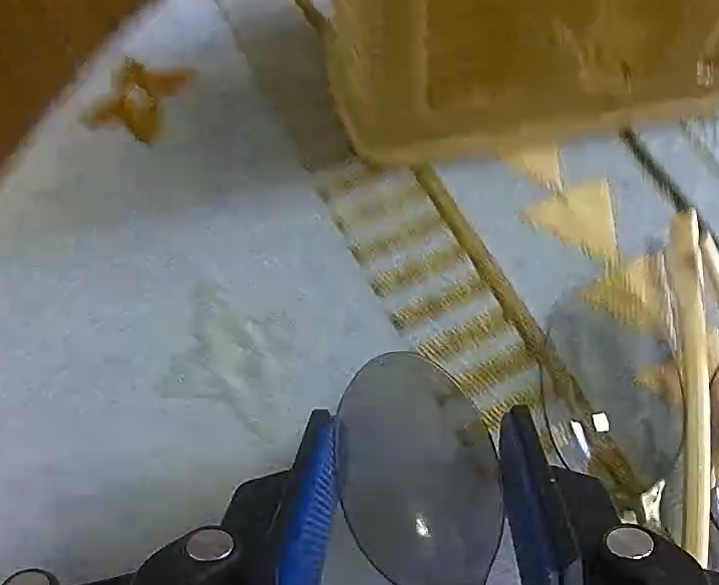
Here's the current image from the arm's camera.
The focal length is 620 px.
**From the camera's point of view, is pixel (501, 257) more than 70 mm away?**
Yep.

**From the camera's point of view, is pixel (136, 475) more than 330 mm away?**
Nope.

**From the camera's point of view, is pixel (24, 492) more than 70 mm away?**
Yep.

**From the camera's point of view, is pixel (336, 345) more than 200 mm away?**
Nope.

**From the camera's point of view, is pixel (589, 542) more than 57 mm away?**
Yep.

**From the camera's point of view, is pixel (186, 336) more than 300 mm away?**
Nope.

